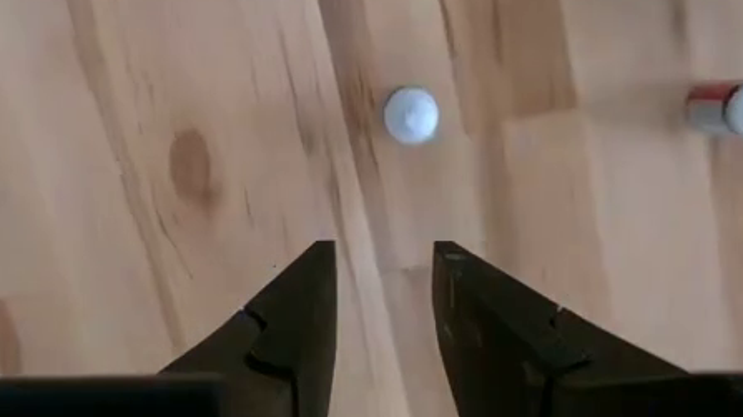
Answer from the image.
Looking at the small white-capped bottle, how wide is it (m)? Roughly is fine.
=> 0.02 m
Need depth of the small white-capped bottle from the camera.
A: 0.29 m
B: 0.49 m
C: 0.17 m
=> C: 0.17 m
